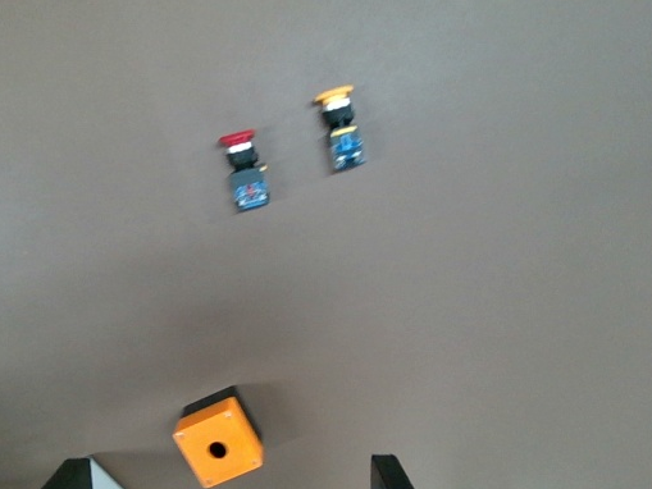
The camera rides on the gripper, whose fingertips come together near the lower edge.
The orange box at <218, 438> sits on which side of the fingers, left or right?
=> The answer is left.
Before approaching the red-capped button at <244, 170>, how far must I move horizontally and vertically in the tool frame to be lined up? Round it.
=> The gripper should go 1 centimetre left and 14 centimetres up.
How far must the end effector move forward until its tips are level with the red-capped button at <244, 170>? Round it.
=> That'd be 37 centimetres.
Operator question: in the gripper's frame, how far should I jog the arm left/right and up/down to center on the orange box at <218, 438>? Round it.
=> The alignment correction needed for the orange box at <218, 438> in the tool frame is 4 centimetres left and 15 centimetres down.
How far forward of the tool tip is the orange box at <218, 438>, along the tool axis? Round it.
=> Around 36 centimetres to go.
